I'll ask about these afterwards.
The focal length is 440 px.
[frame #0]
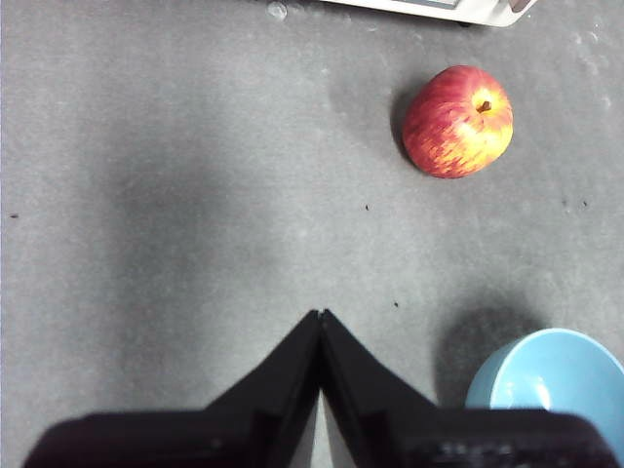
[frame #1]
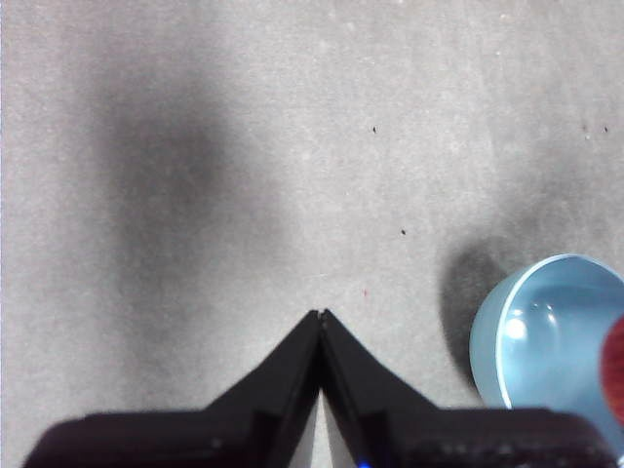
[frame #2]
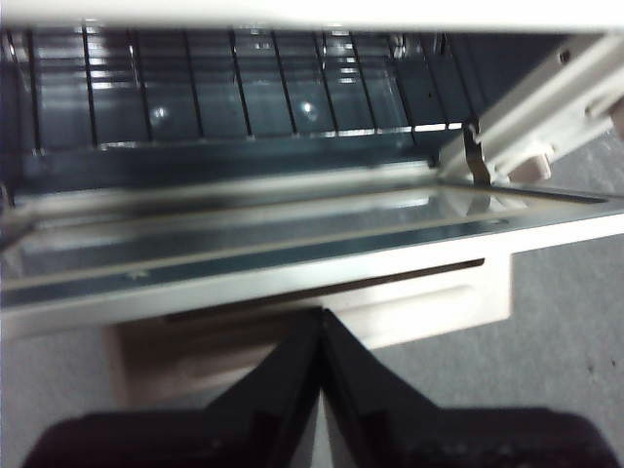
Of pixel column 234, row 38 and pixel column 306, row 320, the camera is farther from pixel column 234, row 38.
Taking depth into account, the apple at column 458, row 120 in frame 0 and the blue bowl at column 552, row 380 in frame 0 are 7.7 in apart.
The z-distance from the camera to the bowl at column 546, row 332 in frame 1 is 12.3 in.
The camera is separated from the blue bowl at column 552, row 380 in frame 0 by 12.4 in.
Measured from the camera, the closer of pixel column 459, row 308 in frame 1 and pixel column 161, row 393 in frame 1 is pixel column 161, row 393 in frame 1.
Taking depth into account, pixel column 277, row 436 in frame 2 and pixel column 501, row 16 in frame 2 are 5.2 in apart.
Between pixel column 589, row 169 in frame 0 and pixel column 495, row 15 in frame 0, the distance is 6.5 in.
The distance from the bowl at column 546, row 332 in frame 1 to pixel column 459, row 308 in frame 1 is 2.7 in.
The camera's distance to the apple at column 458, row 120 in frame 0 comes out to 11.5 in.
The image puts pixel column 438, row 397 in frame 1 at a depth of 11.1 in.
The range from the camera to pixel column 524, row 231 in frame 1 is 12.9 in.
